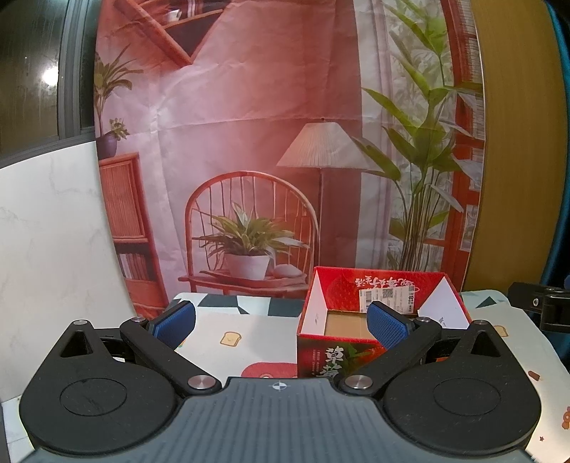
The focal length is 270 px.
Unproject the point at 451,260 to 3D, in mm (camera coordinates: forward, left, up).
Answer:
(713, -538, -62)

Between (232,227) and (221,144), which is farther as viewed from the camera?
(232,227)

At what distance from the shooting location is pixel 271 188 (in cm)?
71.5

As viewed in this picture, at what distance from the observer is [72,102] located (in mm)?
794

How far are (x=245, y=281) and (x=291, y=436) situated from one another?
2.661 ft

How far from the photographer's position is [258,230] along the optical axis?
76.9cm

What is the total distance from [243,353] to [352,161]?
534 mm

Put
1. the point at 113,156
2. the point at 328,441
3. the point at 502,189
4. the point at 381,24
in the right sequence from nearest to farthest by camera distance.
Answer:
1. the point at 328,441
2. the point at 381,24
3. the point at 502,189
4. the point at 113,156

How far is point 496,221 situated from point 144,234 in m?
1.13

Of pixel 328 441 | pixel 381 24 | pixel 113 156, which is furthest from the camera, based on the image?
pixel 113 156

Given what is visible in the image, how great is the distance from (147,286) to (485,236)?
1.18m

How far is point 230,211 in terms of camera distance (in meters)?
0.76

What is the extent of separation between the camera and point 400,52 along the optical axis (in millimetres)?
519

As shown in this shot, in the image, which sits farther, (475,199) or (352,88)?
(475,199)

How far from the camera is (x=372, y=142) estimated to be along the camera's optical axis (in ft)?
2.07

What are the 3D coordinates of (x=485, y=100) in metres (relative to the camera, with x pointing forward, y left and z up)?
(0.516, -0.591, 0.402)

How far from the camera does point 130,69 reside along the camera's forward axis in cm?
60.9

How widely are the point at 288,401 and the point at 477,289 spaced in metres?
0.94

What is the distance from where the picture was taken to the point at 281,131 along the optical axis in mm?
652

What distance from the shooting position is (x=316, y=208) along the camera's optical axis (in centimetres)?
72.3

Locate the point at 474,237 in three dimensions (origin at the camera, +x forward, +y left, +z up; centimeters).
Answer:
(67.5, -61.0, 1.0)

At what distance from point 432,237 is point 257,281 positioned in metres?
0.56

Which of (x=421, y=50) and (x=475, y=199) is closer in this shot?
(x=421, y=50)
